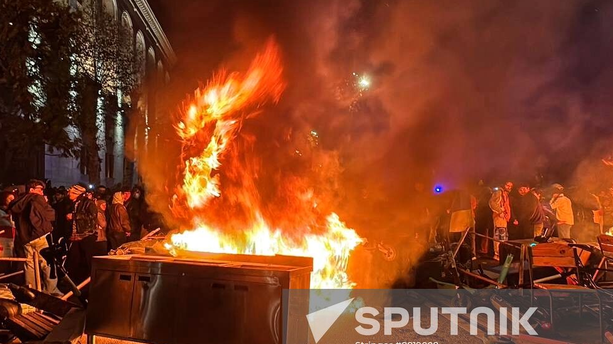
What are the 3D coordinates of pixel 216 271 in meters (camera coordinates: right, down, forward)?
(-0.95, 1.05, 3.85)

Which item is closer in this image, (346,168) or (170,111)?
(346,168)

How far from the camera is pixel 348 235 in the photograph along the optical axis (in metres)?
6.62

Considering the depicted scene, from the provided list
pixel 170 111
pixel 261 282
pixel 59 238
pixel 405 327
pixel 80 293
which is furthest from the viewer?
pixel 170 111

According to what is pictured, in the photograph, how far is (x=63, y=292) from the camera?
6.68 meters

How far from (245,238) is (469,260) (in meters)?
4.44

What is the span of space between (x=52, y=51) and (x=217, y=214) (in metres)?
14.6

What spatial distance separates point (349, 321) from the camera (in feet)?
19.2

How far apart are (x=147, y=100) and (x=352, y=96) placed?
1403 inches

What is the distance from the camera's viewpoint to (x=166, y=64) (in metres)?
55.5

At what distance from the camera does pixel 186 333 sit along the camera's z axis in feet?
12.7

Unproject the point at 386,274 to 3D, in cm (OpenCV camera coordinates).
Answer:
(139, 182, 661)

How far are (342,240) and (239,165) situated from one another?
243 cm

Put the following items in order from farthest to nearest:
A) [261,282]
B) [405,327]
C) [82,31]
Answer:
1. [82,31]
2. [405,327]
3. [261,282]

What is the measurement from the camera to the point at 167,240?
20.2 feet

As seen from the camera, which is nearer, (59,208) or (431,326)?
(431,326)

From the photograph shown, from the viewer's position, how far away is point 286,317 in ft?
12.0

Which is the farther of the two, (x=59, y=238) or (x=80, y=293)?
(x=59, y=238)

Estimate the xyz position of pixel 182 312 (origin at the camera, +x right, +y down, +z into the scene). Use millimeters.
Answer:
(-1342, 1518, 3919)

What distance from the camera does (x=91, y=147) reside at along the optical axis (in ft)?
69.9

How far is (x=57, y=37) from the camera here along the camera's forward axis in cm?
1612

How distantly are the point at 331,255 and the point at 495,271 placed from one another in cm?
538

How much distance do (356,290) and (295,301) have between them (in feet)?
9.12
